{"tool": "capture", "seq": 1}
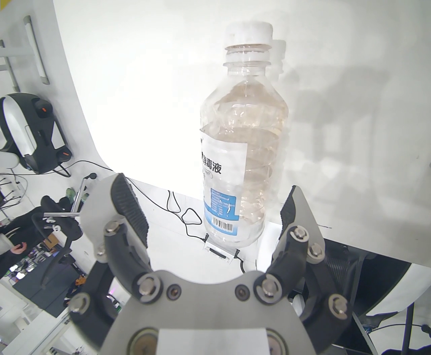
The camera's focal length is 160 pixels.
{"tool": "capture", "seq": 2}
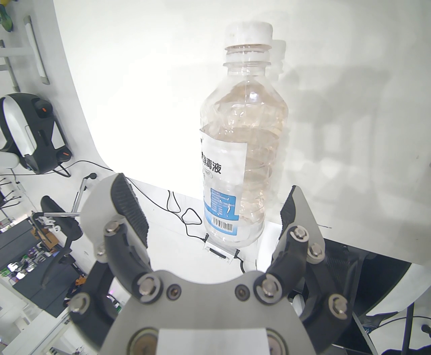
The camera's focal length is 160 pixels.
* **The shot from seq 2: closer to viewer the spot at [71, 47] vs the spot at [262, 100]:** the spot at [262, 100]
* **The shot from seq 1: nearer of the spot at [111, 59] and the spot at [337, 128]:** the spot at [337, 128]
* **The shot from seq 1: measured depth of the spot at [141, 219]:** 10.4cm
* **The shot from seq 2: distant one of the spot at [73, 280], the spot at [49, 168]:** the spot at [73, 280]
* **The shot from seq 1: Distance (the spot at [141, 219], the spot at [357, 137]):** 17.8cm
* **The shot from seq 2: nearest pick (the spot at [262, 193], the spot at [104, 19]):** the spot at [262, 193]
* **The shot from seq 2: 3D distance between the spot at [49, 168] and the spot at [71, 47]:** 173.1cm
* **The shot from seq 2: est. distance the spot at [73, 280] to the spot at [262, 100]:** 649.2cm
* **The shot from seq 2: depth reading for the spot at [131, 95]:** 19.7cm
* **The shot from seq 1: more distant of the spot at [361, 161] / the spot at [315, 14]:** the spot at [361, 161]
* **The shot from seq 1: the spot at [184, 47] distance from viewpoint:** 14.6cm
